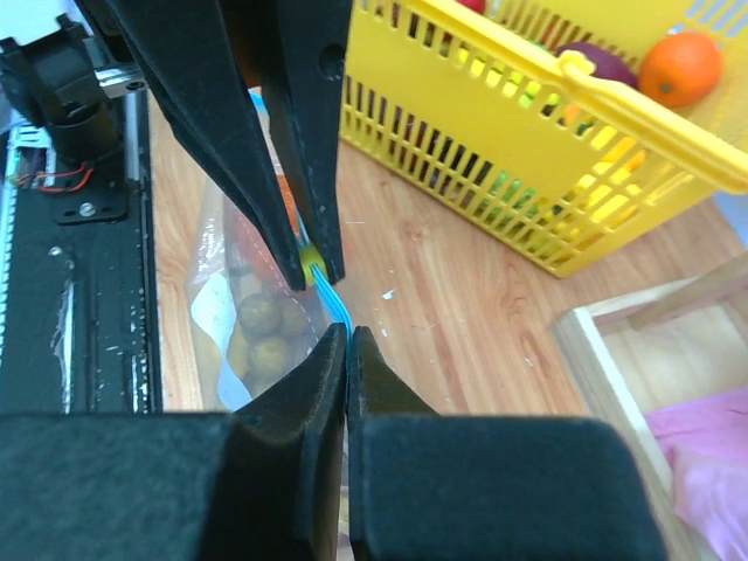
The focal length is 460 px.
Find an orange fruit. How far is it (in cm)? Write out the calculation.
Location: (681, 69)
Edges: (656, 44), (706, 95)
Apparent size = √((706 − 656)² + (95 − 44)²) = 71 px
Physical size ≈ 7.6 cm
Distance from the camera = focal length × physical size / apparent size = 460 × 7.6 / 71 = 49.2 cm
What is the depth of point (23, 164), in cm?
48.1
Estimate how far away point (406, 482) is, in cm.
3.0
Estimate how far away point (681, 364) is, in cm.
48.2
